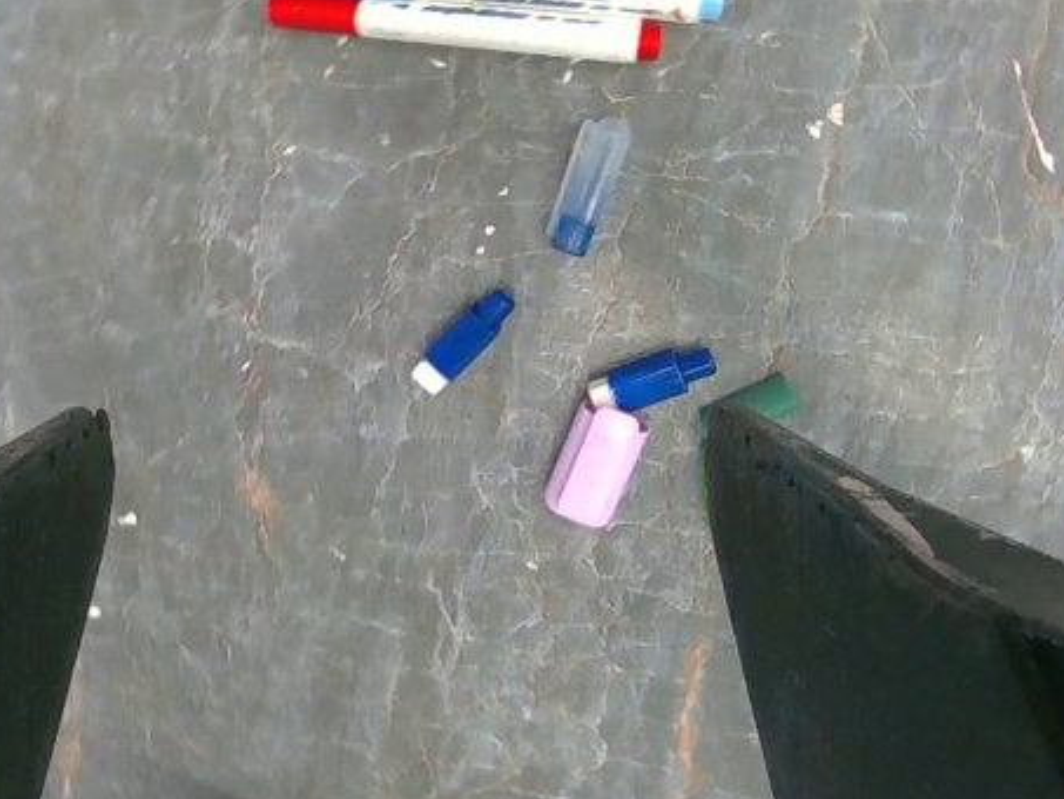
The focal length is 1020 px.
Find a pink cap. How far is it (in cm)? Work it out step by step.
Pixel: (604, 435)
Opposite edges: (574, 519), (617, 410)
Size in pixels = sqrt((617 - 574)^2 + (519 - 410)^2) = 117 px
True size: about 4.0 cm
Depth = focal length * true size / size in pixels = 1020 * 4.0 / 117 = 34.9 cm
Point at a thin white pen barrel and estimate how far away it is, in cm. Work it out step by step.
Pixel: (461, 24)
Opposite edges: (355, 17), (638, 41)
Size in pixels = sqrt((638 - 355)^2 + (41 - 17)^2) = 284 px
True size: about 8.6 cm
Depth = focal length * true size / size in pixels = 1020 * 8.6 / 284 = 30.9 cm
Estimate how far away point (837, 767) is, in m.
0.101
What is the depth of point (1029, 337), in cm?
30.3
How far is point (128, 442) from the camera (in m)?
0.386
